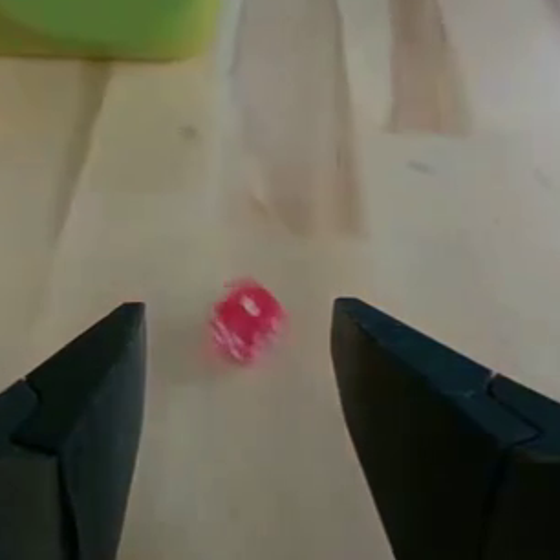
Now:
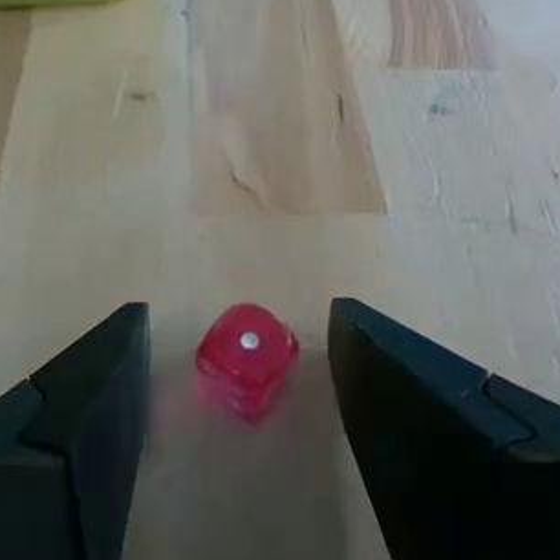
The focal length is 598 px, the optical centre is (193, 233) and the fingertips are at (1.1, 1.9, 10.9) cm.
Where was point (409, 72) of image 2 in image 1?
[400, 135]
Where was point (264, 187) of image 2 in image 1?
[275, 210]
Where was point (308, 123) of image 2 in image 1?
[315, 167]
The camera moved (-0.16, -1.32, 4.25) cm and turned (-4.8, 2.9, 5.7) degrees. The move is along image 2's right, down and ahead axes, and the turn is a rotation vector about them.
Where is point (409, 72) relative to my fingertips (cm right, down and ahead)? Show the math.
In image 1: (400, 135)
Lens distortion: small
Without the rotation = (400, 135) rotated by (4.8, -2.9, -5.7) degrees = (357, 66)
Parallax in x = 357 − 409 = -52 px
Pixels from centre = 357 − 193 = 164 px
Depth = (focal length × move right − pixels from centre × move ahead) / parallax = (598 × (-0.16) − 164 × 4.25) / (-52) = (-95.68 − 697) / (-52) = -792.68 / (-52) = 15.2 cm
Right of the camera = (x − centre x) × depth / focal length = (409 − 193) × 15.2 / 598 = 5.5 cm
Down from the camera = (y − centre y) × depth / focal length = (72 − 233) × 15.2 / 598 = -4.1 cm
Offset = (right, down, depth) − fingertips = (5.5, -4.1, 15.2) − (1.1, 1.9, 10.9) = (4.4, -6.0, 4.3) cm
Between the fingers? no
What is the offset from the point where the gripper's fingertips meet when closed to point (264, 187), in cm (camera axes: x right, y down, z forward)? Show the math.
In image 1: (275, 210)
Lens distortion: small
Without the rotation = (275, 210) rotated by (4.8, -2.9, -5.7) degrees = (240, 153)
Parallax in y = 153 − 187 = -34 px
Pixels from centre = 153 − 233 = -80 px
Depth = (focal length × move down − pixels from centre × move ahead) / parallax = (598 × (-1.32) − (-80) × 4.25) / (-34) = (-789.36 − (-340)) / (-34) = -449.36 / (-34) = 13.2 cm
Right of the camera = (x − centre x) × depth / focal length = (264 − 193) × 13.2 / 598 = 1.6 cm
Down from the camera = (y − centre y) × depth / focal length = (187 − 233) × 13.2 / 598 = -1.0 cm
Offset = (right, down, depth) − fingertips = (1.6, -1.0, 13.2) − (1.1, 1.9, 10.9) = (0.5, -2.9, 2.3) cm
Between the fingers? no
